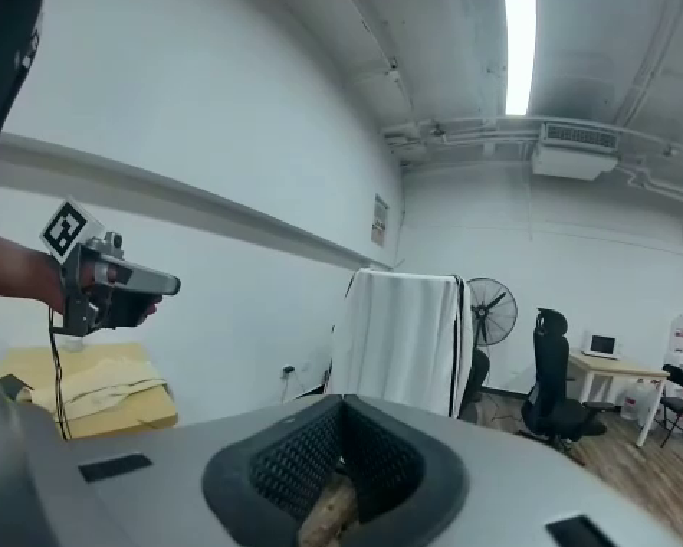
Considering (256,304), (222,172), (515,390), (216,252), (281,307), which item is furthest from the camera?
(515,390)

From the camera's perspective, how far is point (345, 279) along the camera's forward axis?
7.647ft

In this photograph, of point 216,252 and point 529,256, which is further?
point 529,256

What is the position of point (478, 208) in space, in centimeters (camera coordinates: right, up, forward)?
(186.1, 92.2, 265.9)

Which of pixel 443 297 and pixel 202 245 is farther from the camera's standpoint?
pixel 202 245

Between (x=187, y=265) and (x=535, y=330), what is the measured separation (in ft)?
7.653

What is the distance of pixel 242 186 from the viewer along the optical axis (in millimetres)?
1114

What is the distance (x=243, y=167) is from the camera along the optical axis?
1.108 metres

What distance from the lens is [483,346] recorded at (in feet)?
7.267

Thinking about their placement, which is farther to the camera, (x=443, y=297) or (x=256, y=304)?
(x=256, y=304)

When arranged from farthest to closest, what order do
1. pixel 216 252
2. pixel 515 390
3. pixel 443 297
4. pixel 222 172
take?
pixel 515 390 > pixel 216 252 > pixel 222 172 > pixel 443 297

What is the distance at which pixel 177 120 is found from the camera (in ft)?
2.526

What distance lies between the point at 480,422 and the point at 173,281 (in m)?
2.564

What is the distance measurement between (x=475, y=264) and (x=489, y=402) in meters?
1.750

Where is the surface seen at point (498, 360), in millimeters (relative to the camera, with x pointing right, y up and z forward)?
(2002, -1087, 2291)

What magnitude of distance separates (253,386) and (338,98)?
8.260ft

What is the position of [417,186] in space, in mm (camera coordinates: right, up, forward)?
(1152, 1340, 3135)

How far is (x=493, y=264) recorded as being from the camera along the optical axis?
248.5 cm

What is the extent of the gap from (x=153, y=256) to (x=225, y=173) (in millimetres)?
550

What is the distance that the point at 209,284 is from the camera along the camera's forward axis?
1.133 meters

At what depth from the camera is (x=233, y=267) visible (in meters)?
1.261

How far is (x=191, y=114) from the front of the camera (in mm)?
820

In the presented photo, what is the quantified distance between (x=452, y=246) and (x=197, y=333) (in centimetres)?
297.3
